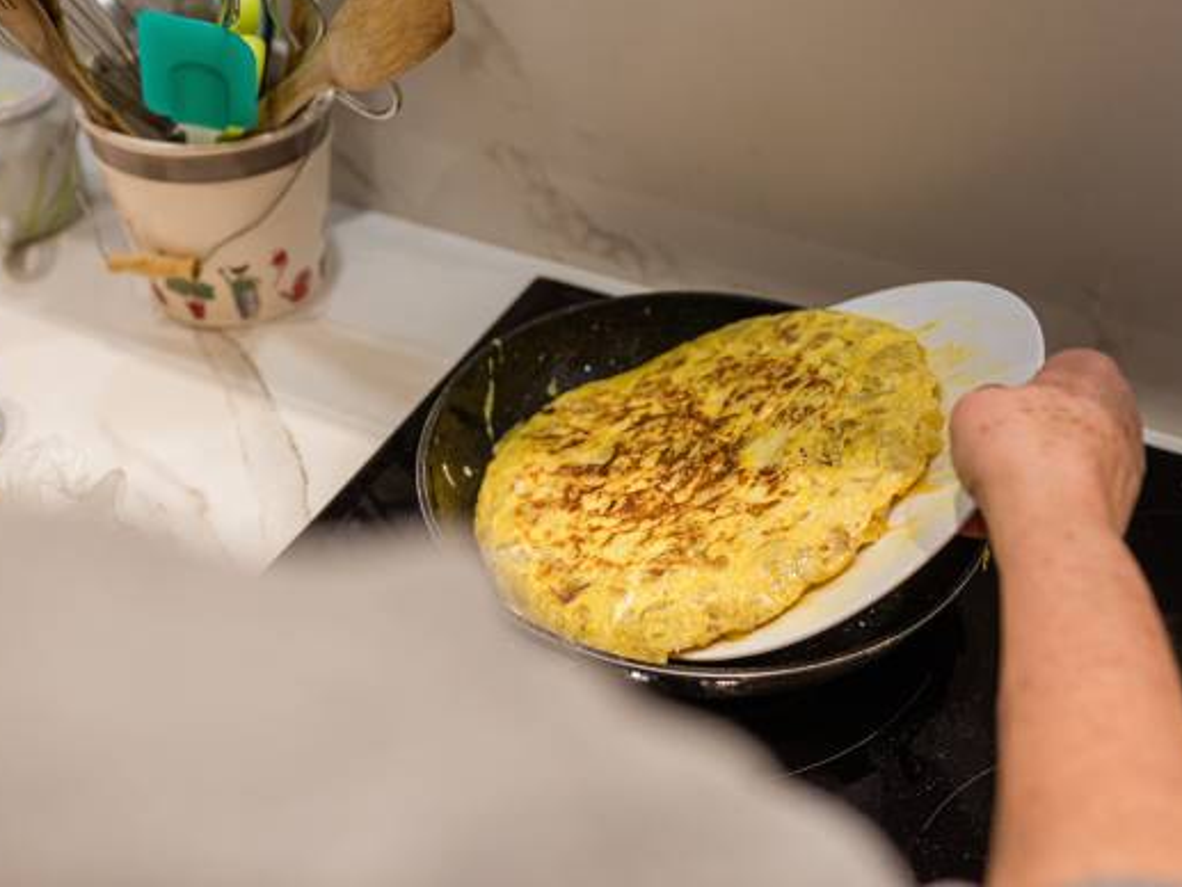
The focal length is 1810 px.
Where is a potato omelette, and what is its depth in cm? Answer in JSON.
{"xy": [709, 481], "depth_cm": 91.5}
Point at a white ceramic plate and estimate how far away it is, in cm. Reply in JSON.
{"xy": [940, 501], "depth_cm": 84.4}
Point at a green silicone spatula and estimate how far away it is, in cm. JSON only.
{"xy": [197, 72], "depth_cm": 95.4}
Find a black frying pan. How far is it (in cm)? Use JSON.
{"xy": [600, 357], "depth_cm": 104.7}
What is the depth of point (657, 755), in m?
0.520
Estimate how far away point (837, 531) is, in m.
0.858
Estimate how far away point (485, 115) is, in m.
1.114
